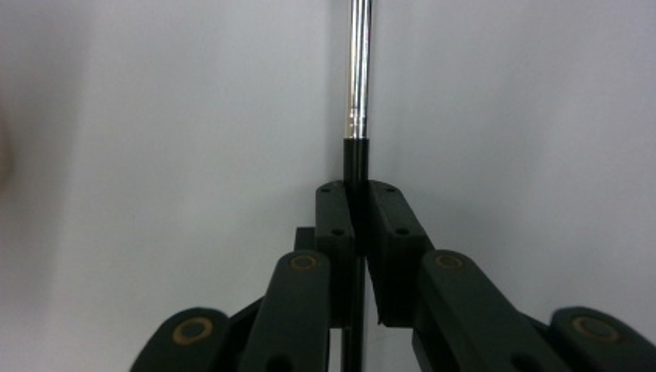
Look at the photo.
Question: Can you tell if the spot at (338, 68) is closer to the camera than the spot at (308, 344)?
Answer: No.

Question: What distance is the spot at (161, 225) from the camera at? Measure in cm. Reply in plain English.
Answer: It's roughly 11.1 centimeters from the lens.

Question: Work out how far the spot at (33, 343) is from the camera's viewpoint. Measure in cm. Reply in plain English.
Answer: The camera is 11.7 centimeters from the spot at (33, 343).

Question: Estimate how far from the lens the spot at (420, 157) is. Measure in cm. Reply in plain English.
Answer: 10.9 centimeters, roughly.

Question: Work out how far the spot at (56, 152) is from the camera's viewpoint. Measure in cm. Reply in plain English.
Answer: Estimated at 10.6 centimeters.

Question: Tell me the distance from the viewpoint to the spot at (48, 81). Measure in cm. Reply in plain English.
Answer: That's 10.2 centimeters.

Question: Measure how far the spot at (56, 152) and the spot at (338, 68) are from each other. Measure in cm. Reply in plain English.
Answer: The distance is about 9.3 centimeters.

